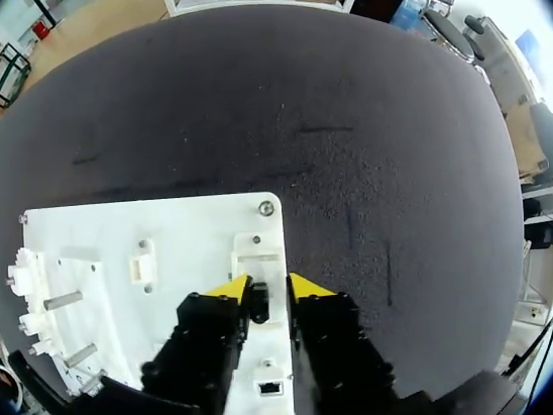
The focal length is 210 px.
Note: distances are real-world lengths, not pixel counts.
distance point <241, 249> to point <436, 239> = 16.6 cm.
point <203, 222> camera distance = 12.9 cm.
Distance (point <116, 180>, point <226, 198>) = 9.6 cm.
